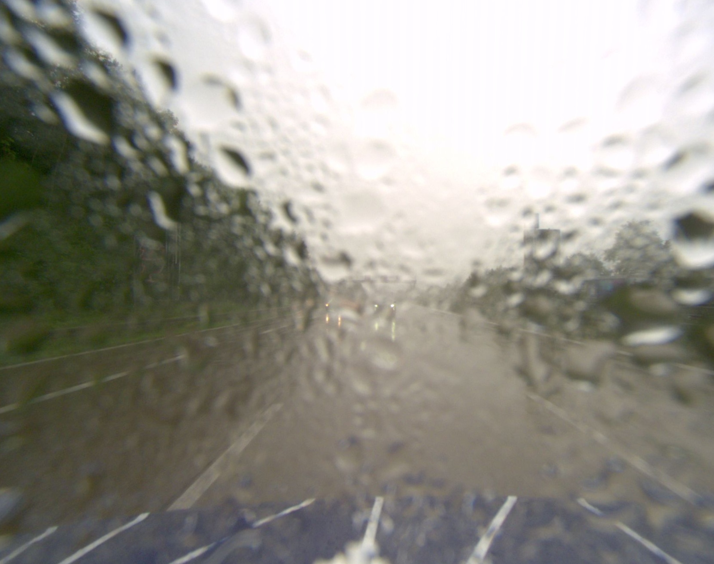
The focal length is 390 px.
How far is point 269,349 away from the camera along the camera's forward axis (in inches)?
523

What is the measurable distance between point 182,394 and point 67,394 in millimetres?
2253

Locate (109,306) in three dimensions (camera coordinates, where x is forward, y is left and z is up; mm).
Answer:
(21861, 13191, -1387)

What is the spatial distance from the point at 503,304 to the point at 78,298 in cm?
2282

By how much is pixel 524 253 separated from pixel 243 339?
1516 cm

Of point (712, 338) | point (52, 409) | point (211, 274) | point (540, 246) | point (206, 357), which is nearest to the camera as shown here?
point (52, 409)

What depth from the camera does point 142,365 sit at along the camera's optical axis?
10.9m

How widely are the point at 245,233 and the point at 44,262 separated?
37.7m

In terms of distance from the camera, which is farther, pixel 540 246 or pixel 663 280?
pixel 663 280

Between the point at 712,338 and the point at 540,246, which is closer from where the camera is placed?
the point at 712,338

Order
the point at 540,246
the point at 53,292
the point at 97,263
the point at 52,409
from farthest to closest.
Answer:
the point at 97,263 → the point at 540,246 → the point at 53,292 → the point at 52,409

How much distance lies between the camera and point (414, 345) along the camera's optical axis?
13.4 m

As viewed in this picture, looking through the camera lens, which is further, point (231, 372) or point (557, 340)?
point (557, 340)

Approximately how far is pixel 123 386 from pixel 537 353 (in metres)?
10.2

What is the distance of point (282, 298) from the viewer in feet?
196

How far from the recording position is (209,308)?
107ft

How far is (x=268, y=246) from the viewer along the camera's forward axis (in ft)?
203

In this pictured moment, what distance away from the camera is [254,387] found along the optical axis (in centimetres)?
761

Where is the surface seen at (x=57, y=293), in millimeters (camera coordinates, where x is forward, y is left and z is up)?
(18588, 13422, -600)

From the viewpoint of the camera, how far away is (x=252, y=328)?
22.6 m

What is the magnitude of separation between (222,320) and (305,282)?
152 feet

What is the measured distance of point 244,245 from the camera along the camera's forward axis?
57.3 meters

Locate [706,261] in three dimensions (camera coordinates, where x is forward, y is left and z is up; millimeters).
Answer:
(35201, -33164, 1868)
